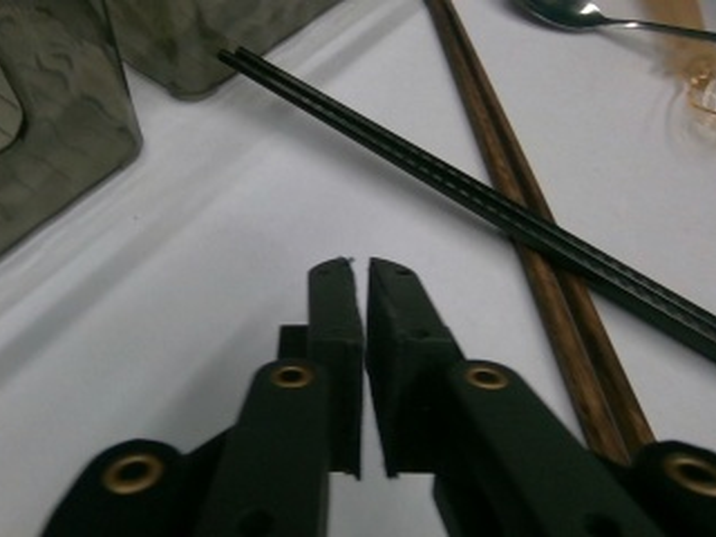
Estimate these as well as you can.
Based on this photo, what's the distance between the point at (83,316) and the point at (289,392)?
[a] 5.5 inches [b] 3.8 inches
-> [b] 3.8 inches
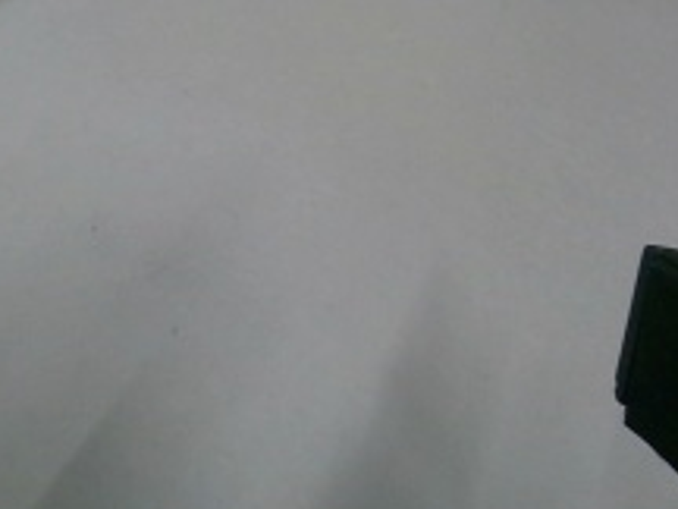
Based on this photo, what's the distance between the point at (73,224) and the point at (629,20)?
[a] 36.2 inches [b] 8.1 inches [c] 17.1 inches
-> [b] 8.1 inches
